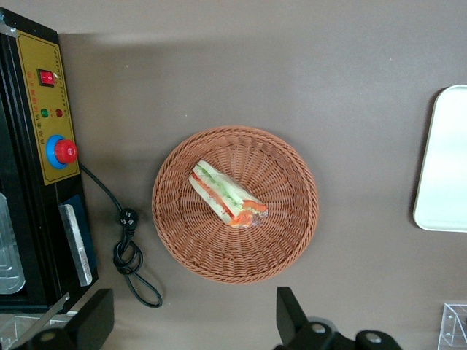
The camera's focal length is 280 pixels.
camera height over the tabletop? ~52.6 centimetres
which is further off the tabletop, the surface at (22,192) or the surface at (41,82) the surface at (22,192)
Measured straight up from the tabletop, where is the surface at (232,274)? ~4.7 centimetres
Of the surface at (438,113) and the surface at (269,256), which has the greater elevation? the surface at (269,256)
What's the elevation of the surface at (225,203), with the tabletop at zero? ~10.7 centimetres
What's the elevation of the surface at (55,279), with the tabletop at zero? ~13.5 centimetres
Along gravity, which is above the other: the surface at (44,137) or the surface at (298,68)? the surface at (44,137)
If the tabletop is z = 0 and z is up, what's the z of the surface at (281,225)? ~1.7 centimetres
